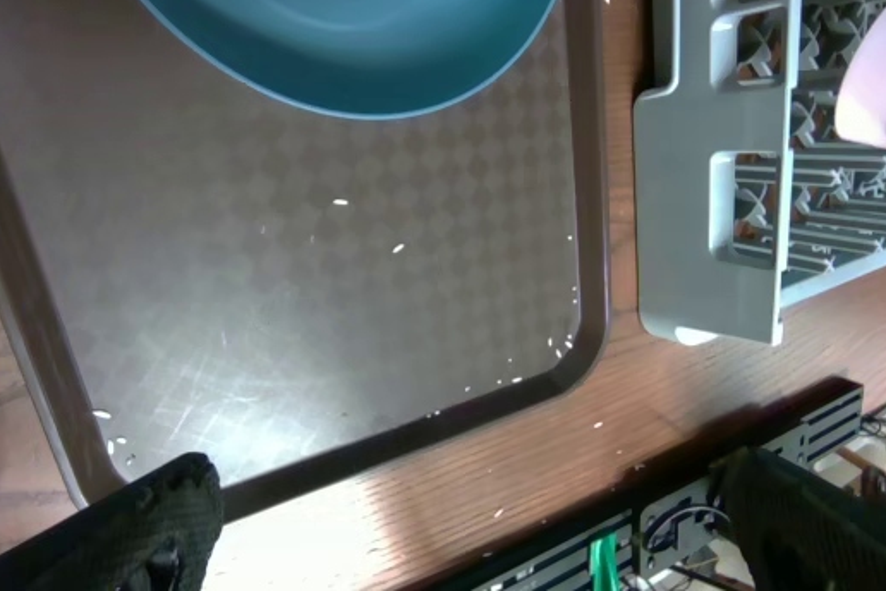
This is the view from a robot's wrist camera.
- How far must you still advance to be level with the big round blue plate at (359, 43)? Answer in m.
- approx. 0.214 m
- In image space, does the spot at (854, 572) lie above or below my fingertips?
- below
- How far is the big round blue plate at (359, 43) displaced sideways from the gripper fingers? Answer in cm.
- left 5.2 cm
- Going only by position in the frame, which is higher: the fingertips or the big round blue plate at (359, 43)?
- the big round blue plate at (359, 43)
